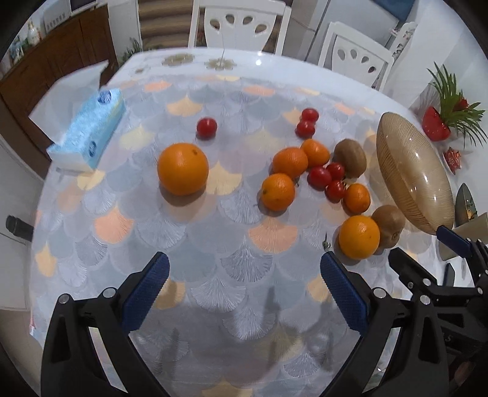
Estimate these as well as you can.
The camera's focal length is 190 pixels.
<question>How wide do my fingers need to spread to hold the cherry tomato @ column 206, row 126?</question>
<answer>around 28 mm</answer>
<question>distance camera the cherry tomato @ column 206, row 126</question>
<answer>around 236 mm</answer>
